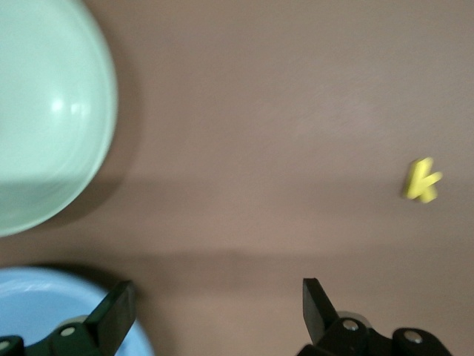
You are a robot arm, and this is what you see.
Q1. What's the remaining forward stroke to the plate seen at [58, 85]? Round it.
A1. 8cm

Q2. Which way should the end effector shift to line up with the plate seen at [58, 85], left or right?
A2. left

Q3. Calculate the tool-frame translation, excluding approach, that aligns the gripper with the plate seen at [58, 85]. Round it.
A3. left 13cm, then up 13cm

